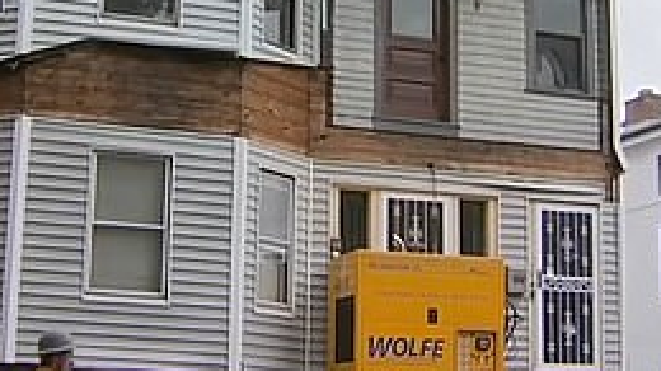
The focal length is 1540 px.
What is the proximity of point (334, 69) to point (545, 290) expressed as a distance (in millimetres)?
3664

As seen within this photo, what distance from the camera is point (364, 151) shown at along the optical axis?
1801cm

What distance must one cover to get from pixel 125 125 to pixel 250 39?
1.80 metres

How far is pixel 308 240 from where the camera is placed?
17.6m

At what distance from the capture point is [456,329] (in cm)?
1656

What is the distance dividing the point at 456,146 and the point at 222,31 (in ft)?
10.4

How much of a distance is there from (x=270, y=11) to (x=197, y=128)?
6.33ft

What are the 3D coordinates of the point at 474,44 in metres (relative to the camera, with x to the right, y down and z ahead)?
(1.75, -1.72, 18.70)

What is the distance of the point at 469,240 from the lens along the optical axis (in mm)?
18413

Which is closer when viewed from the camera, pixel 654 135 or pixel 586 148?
pixel 586 148

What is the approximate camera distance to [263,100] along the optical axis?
17342 millimetres

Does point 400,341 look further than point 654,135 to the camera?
No

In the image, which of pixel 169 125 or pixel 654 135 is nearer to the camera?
pixel 169 125

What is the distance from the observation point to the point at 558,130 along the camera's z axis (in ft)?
62.4

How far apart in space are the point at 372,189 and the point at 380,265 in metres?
1.77

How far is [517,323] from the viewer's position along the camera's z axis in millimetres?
18087

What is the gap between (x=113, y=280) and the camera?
1643cm

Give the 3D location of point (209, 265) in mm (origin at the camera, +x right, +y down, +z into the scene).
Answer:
(-1306, 863, 16683)

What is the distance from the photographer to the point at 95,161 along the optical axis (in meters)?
16.5

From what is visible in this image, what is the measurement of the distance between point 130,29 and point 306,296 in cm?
358

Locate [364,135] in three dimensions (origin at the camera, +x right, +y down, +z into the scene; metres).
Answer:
(0.40, -0.58, 18.04)
